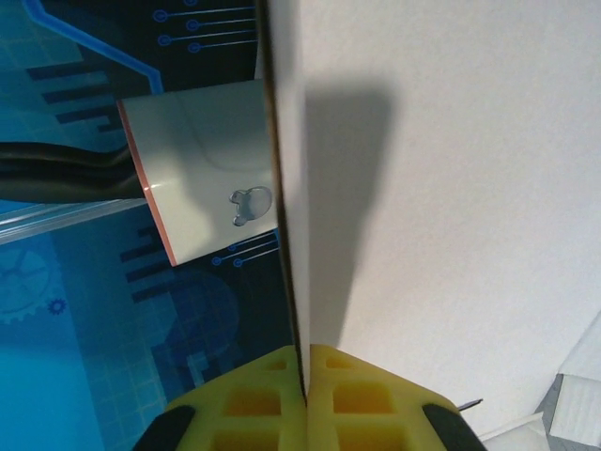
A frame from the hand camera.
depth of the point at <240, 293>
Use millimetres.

741 millimetres

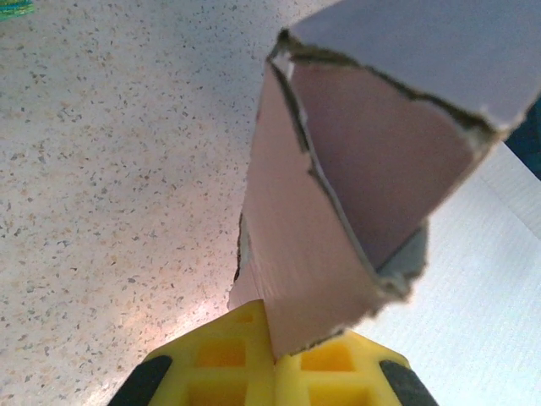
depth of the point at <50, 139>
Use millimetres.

180 millimetres

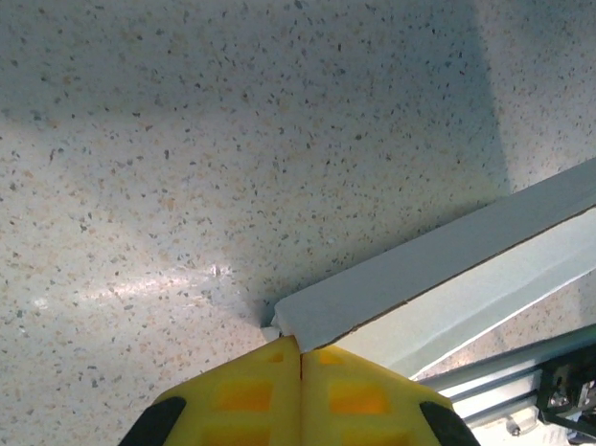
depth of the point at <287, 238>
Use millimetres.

214 millimetres

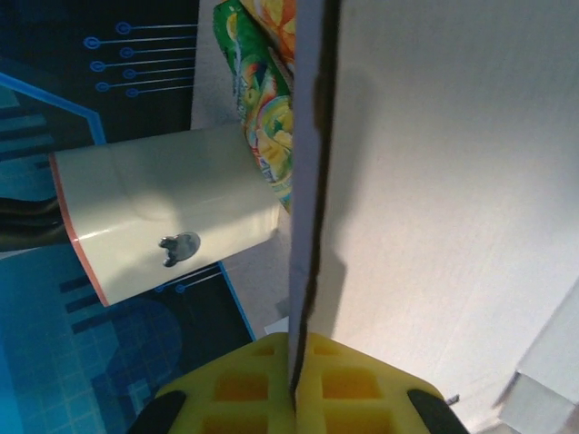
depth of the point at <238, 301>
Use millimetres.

763 millimetres

